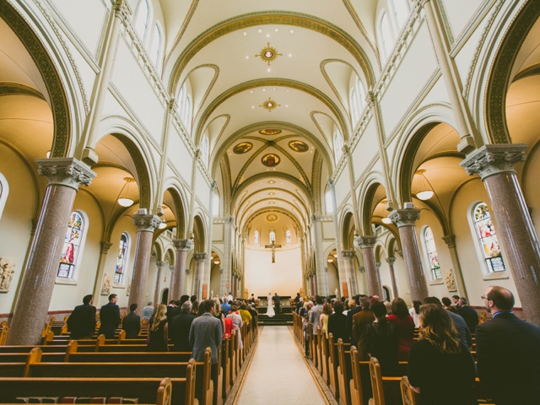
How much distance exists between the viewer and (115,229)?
1595 cm

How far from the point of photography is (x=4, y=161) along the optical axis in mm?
9714

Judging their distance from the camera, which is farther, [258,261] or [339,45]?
[258,261]

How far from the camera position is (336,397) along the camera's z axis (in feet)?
15.5

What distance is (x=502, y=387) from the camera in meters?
2.05

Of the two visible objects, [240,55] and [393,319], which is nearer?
[393,319]

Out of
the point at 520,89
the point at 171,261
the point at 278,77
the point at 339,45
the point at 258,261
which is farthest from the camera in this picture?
the point at 258,261

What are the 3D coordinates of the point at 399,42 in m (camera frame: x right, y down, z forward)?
(3.75, -4.64, 8.56)

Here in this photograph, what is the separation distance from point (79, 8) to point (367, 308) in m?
7.84

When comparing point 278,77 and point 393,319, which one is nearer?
point 393,319

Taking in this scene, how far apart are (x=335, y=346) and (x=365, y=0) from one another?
1116 cm

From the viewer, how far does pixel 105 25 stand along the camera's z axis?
271 inches

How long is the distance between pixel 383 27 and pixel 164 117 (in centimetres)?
841

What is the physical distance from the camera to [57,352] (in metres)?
4.08

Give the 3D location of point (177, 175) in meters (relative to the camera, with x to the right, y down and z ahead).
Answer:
(-3.70, -1.06, 11.56)

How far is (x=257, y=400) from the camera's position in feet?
15.7

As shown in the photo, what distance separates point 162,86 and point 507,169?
32.8 feet

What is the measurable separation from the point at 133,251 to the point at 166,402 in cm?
1738

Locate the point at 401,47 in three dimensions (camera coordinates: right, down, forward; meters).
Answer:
(3.82, -4.51, 8.60)

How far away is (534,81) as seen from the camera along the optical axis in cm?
779

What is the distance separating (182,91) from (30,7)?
28.1 feet

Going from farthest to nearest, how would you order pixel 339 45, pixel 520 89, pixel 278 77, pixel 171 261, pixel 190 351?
1. pixel 171 261
2. pixel 278 77
3. pixel 339 45
4. pixel 520 89
5. pixel 190 351

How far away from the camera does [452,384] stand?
78.7 inches
